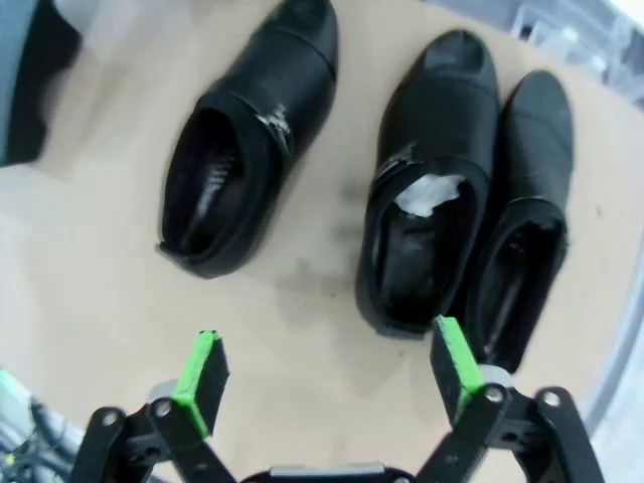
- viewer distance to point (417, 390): 12.4 in
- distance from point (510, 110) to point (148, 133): 13.4 in
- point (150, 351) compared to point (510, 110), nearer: point (510, 110)
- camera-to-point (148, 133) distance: 12.9 in
